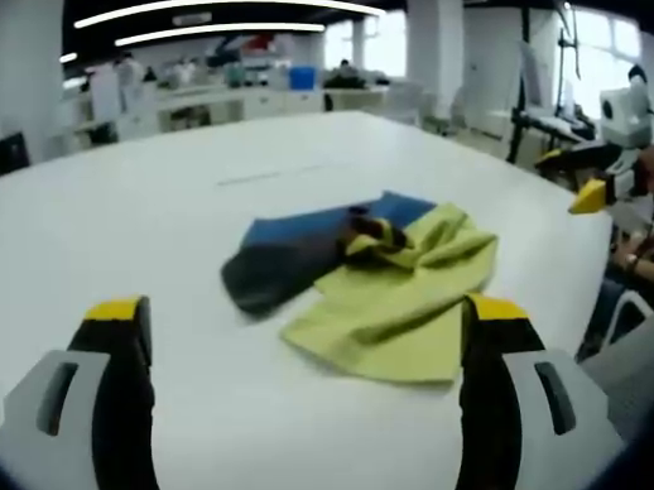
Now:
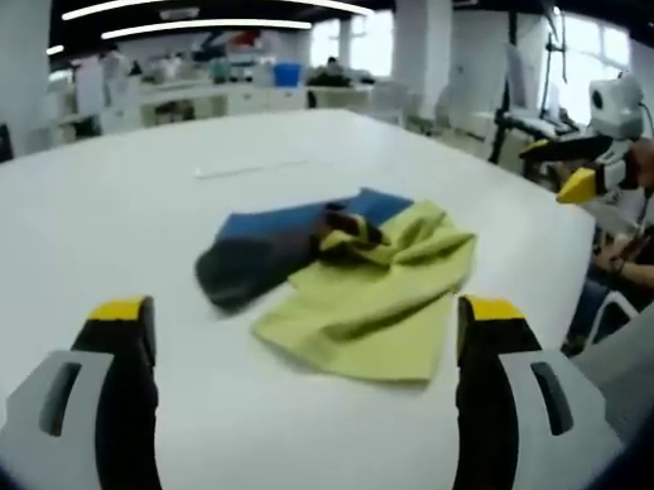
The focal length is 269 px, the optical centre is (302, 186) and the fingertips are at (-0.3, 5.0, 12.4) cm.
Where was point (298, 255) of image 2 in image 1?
[324, 260]
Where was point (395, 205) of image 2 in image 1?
[418, 208]
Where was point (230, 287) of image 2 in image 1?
[257, 292]
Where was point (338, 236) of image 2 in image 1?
[364, 241]
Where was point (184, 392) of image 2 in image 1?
[211, 397]
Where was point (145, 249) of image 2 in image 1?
[168, 255]
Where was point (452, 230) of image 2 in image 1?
[474, 232]
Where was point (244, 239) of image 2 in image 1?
[269, 244]
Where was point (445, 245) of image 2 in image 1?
[467, 247]
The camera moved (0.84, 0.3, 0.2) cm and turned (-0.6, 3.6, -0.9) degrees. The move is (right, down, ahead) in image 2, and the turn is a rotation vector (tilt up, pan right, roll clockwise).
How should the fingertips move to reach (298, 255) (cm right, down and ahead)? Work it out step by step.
Match in image 1: (324, 260)
Lens distortion: small
Corrected for the turn = (324, 260) rotated by (0.6, -3.6, 0.9) degrees = (306, 257)
Disparity in x = 306 − 298 = 8 px, too small to triangulate
Depth ≈ 28.4 cm
Right of the camera ≈ -0.4 cm
Down from the camera ≈ 7.5 cm
Offset = (right, down, depth) − fingertips = (-0.4, 7.5, 28.4) − (-0.3, 5.0, 12.4) = (-0.1, 2.5, 16.0) cm
Between the fingers? no
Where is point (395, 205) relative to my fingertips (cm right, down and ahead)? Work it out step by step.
Match in image 1: (418, 208)
Lens distortion: small
Corrected for the turn = (418, 208) rotated by (0.6, -3.6, 0.9) degrees = (398, 206)
Disparity in x = 398 − 395 = 3 px, too small to triangulate
Depth ≈ 35.8 cm
Right of the camera ≈ 13.0 cm
Down from the camera ≈ 2.6 cm
Offset = (right, down, depth) − fingertips = (13.0, 2.6, 35.8) − (-0.3, 5.0, 12.4) = (13.3, -2.4, 23.4) cm
Between the fingers? no
